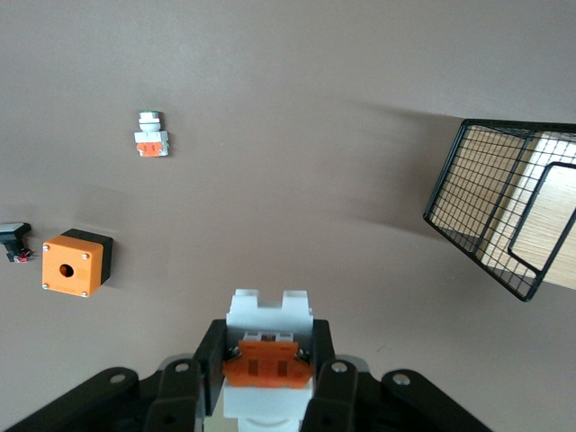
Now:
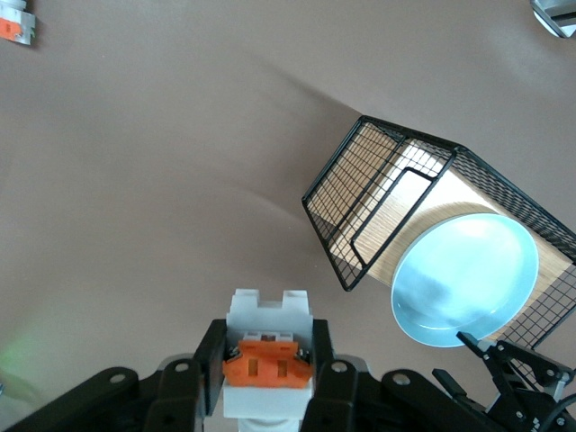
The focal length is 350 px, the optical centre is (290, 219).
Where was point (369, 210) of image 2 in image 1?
[517, 214]
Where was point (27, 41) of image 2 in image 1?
[166, 153]
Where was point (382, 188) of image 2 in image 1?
[526, 189]
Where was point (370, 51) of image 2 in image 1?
[457, 57]
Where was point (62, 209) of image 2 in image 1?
[214, 280]
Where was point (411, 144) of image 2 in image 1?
[545, 137]
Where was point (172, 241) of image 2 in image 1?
[310, 286]
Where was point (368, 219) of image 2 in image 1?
[520, 223]
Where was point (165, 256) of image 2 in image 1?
hidden
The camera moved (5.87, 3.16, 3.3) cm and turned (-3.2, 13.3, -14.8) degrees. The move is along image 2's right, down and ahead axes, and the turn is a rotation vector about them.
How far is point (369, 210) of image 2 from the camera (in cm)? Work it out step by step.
Match in image 1: (517, 214)
Lens distortion: small
Without the rotation = (517, 214) rotated by (3.2, -13.3, 14.8) degrees = (413, 238)
Shift in x = 413 − 369 = 44 px
Pixels from centre = 413 − 290 = 123 px
Depth = (focal length × move right − pixels from centre × move ahead) / shift = (350 × 5.87 − 123 × 3.3) / 44 = (2054.5 − 405.9) / 44 = 1648.6 / 44 = 37.5 cm
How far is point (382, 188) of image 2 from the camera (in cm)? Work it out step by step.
Match in image 1: (526, 189)
Lens distortion: small
Without the rotation = (526, 189) rotated by (3.2, -13.3, 14.8) degrees = (425, 219)
Shift in x = 425 − 382 = 43 px
Pixels from centre = 425 − 290 = 135 px
Depth = (focal length × move right − pixels from centre × move ahead) / shift = (350 × 5.87 − 135 × 3.3) / 43 = (2054.5 − 445.5) / 43 = 1609 / 43 = 37.4 cm
